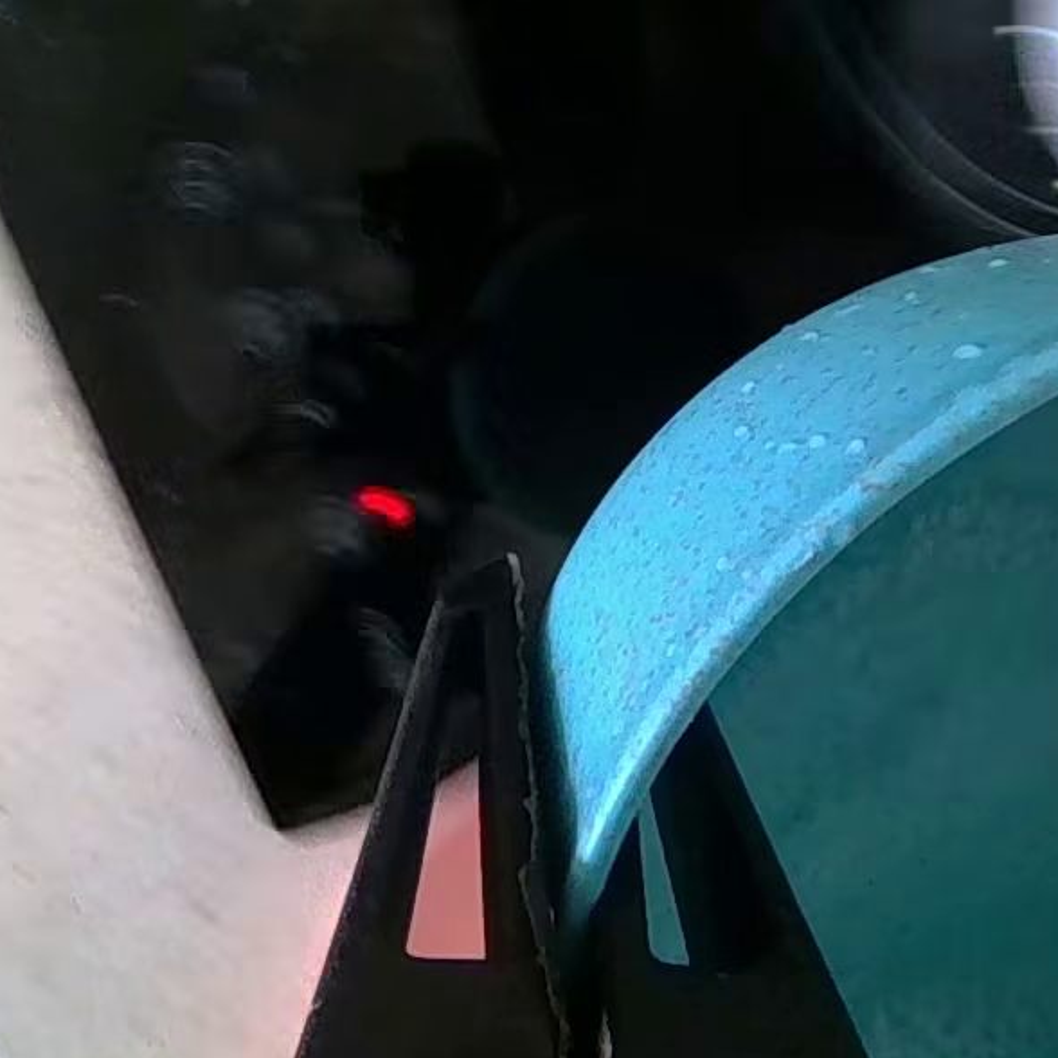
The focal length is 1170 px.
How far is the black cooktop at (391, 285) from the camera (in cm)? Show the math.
True span ~ 18.4 cm
Edges: (91, 418), (856, 80)
Span in the image = sqrt((856 - 91)**2 + (418 - 80)**2) = 836 px
Depth = focal length * true span / span in the image = 1170 * 18.4 / 836 = 25.8 cm
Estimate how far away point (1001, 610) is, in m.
0.17
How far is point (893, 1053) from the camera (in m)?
0.18
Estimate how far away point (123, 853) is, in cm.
31.2
